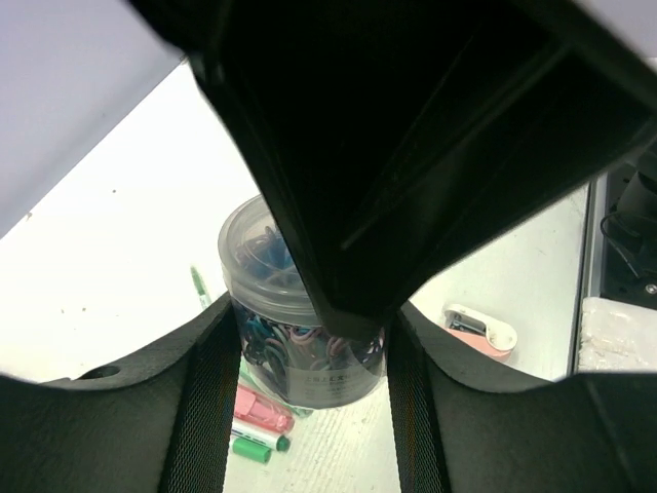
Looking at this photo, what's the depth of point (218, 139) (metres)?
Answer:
0.596
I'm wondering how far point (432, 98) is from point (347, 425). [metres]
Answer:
0.327
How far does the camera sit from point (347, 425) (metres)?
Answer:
0.339
